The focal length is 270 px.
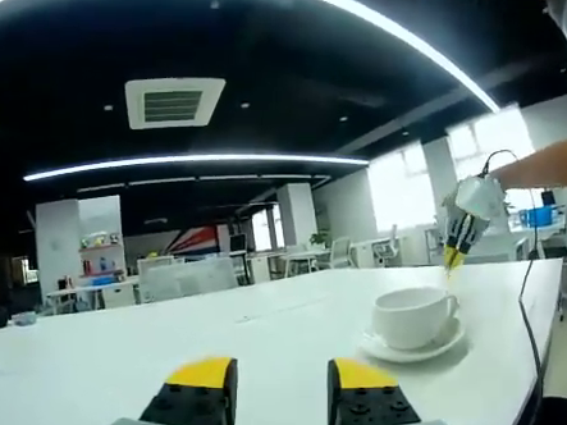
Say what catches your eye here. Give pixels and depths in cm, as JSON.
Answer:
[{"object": "white cup", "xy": [415, 315], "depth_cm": 27.5}]

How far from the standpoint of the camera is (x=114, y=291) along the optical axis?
9.341 feet

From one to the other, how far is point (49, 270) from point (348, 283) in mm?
5696

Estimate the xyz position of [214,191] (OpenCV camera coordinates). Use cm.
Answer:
(-153.1, -48.2, 589.3)

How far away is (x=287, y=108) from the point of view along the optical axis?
11.314 feet

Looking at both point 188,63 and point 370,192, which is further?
point 370,192

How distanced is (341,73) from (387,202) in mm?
3670

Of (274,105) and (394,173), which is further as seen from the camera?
(394,173)

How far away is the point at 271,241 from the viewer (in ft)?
19.974

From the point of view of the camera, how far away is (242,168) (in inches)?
215.44

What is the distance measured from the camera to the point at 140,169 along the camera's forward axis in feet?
14.067

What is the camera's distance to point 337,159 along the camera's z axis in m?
5.499

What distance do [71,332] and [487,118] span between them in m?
5.746

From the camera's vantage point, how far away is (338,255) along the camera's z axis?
4490 mm

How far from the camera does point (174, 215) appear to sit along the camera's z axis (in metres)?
5.463

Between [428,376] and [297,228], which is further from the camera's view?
[297,228]

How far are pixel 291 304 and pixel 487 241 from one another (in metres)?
1.897

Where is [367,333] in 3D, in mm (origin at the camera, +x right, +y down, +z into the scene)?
(141, 196, 399)
